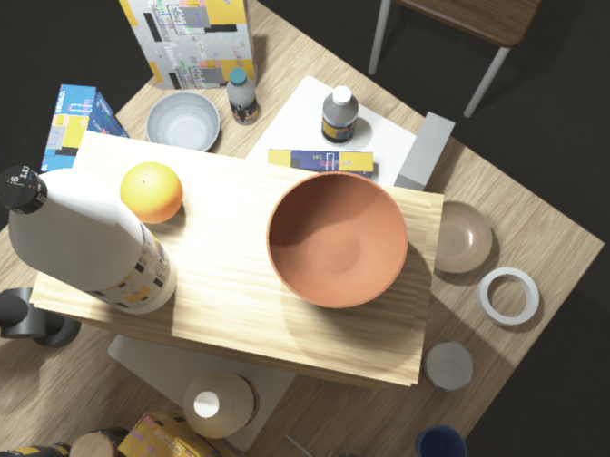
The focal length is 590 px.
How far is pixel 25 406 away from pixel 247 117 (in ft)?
2.147

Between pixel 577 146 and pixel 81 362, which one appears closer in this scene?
pixel 81 362

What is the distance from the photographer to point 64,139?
2.989 feet

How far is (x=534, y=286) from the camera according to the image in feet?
3.397

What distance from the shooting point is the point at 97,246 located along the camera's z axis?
0.448 m

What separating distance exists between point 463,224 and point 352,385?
13.97 inches

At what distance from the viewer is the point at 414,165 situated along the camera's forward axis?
105.0 cm

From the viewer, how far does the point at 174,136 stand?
1.136 m

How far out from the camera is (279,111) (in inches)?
45.50

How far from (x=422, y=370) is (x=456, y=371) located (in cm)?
5.5

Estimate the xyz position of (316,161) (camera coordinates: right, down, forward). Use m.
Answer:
(0.020, -0.123, 1.075)

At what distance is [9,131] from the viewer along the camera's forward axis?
6.922 ft

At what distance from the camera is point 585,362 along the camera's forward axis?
6.191ft

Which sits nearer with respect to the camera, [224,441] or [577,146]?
[224,441]

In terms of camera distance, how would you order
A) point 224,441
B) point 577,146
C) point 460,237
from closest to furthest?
point 224,441
point 460,237
point 577,146

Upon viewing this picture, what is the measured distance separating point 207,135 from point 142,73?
3.910ft

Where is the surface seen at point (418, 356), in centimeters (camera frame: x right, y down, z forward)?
(12.7, 14.3, 65.9)

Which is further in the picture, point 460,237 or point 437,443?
point 460,237

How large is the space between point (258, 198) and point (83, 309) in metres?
0.245

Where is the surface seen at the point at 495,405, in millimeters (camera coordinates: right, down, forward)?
(591, 552, 1850)

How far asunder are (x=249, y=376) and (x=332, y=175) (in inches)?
19.19

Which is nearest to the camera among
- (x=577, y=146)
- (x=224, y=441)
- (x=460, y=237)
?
(x=224, y=441)

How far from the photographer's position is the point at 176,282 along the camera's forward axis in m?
0.681
